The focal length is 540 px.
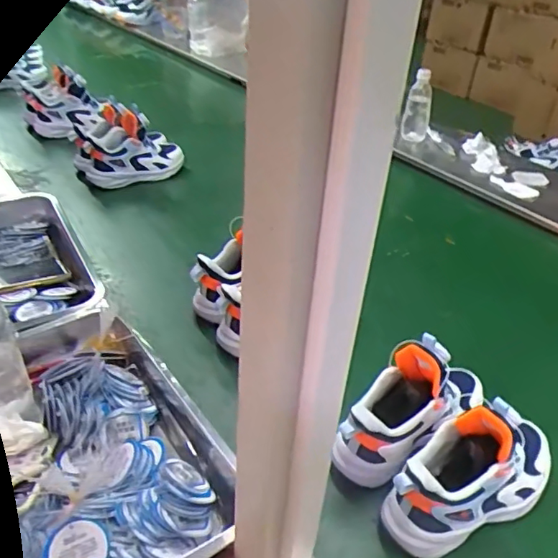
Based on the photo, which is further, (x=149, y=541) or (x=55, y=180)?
(x=55, y=180)

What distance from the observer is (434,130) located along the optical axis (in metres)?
1.323

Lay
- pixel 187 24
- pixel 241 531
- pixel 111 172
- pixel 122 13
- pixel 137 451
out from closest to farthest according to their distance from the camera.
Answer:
pixel 241 531 < pixel 137 451 < pixel 111 172 < pixel 187 24 < pixel 122 13

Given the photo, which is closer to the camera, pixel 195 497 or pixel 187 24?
pixel 195 497

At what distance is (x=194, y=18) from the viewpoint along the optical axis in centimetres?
175.3

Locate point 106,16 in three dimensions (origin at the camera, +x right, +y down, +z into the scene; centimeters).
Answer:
(-66.6, -101.4, 209.6)

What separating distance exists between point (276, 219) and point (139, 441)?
1.176 ft

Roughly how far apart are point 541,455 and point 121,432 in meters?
0.441

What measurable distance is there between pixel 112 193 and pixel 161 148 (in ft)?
0.456

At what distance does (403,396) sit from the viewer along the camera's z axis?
1.955 ft

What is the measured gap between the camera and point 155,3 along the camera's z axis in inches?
73.99

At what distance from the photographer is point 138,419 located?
1.827 ft

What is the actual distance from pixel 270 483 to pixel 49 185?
86.2cm

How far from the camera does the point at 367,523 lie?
0.557 m

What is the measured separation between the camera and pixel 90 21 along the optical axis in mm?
2101

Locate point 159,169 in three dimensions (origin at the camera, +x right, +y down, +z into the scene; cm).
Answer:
(-24.3, -22.3, 110.4)

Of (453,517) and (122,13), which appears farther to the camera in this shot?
(122,13)

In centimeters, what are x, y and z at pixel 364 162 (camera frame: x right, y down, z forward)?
(3.5, -4.8, 22.3)

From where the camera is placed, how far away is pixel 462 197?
47.12 inches

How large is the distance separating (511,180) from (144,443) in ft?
3.237

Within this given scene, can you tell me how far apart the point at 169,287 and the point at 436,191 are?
0.655 metres

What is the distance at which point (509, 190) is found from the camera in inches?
46.10

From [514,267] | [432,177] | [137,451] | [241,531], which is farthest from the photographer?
[432,177]
